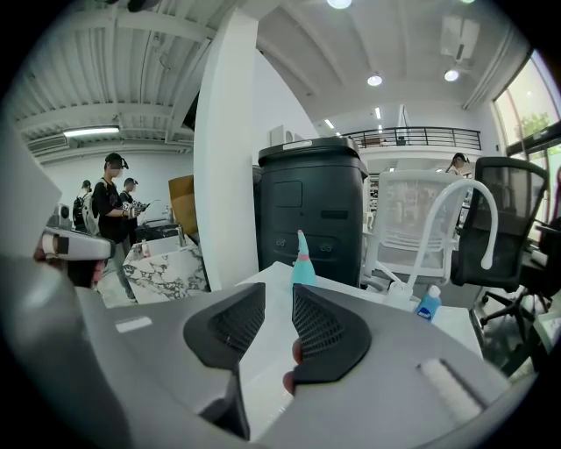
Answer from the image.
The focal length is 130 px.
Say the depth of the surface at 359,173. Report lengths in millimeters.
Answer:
536
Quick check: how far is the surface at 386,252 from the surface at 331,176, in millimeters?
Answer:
483
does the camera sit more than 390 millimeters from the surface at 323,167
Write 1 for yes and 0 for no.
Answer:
1
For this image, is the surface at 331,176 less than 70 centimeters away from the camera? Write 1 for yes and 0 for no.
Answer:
1
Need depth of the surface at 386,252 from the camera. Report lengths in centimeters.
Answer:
57.1
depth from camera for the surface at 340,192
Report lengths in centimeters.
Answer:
53.4
